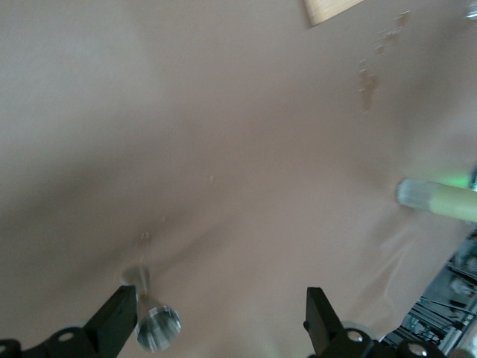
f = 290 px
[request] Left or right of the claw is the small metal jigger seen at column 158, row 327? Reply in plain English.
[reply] Aligning the TCP with the small metal jigger seen at column 158, row 327 requires a shift to the left.
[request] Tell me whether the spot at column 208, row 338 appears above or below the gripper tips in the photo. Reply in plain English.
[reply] The spot at column 208, row 338 appears below the gripper tips in the photo.
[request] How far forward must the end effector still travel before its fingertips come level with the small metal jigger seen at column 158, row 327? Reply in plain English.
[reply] In the gripper's forward direction, the gap from the tips to the small metal jigger seen at column 158, row 327 measures 14.1 centimetres.
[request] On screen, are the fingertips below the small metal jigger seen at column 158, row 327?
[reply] No.
